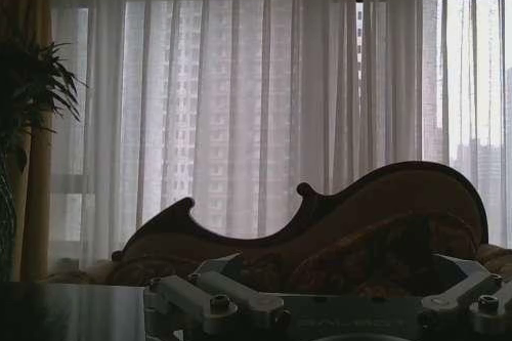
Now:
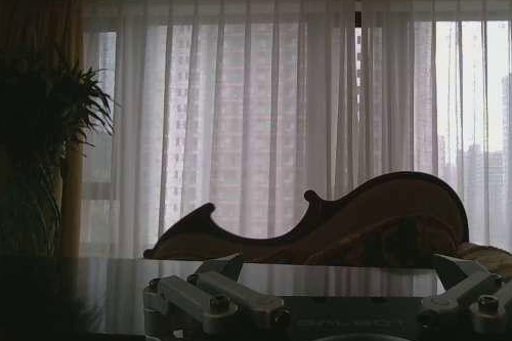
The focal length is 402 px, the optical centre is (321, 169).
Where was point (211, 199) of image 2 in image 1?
[194, 193]
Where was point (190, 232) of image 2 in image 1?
[165, 232]
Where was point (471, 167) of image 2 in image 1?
[486, 157]
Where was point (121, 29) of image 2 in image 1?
[94, 4]
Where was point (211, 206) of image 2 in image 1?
[189, 201]
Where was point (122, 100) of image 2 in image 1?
[96, 83]
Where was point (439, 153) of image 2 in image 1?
[450, 141]
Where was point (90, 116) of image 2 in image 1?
[54, 98]
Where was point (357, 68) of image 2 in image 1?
[358, 47]
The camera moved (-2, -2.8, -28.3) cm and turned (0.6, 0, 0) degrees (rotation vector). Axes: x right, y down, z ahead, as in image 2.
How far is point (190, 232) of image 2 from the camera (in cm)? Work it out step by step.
In image 1: (165, 232)
Lens distortion: small
Without the rotation = (165, 232) rotated by (-0.6, 0, 0) degrees = (165, 236)
Parallax in x = 165 - 190 = -25 px
Pixels from centre = 165 - 321 = -156 px
Depth = (focal length * move right - pixels from centre * move ahead) / parallax = (402 * (-2) - (-156) * (-28.3)) / (-25) = (-804 - 4414.8) / (-25) = -5218.8 / (-25) = 208.8 cm
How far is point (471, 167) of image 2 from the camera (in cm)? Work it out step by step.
In image 1: (486, 157)
Lens distortion: small
Without the rotation = (486, 157) rotated by (-0.6, 0, 0) degrees = (486, 161)
Parallax in x = 486 - 471 = 15 px
Pixels from centre = 486 - 321 = 165 px
Depth = (focal length * move right - pixels from centre * move ahead) / parallax = (402 * (-2) - 165 * (-28.3)) / 15 = (-804 - (-4669.5)) / 15 = 3865.5 / 15 = 257.7 cm
